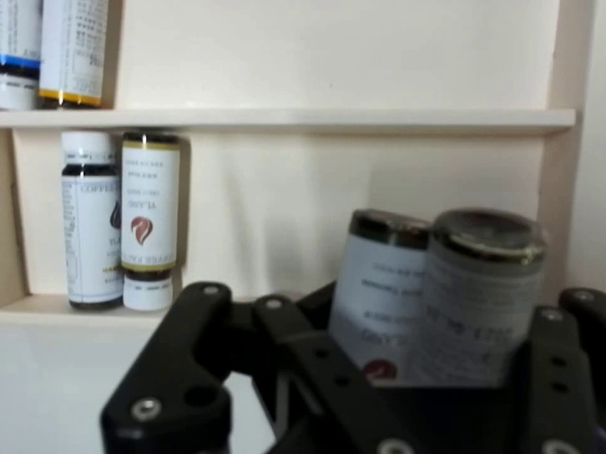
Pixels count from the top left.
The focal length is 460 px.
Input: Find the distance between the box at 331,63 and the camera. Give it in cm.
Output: 20.4 cm
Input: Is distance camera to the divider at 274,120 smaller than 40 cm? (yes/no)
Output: Yes
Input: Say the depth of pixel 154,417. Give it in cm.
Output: 8.3 cm
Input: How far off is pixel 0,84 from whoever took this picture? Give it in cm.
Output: 18.3 cm
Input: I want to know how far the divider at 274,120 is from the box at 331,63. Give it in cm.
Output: 4.0 cm
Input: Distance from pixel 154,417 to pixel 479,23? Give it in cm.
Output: 19.7 cm
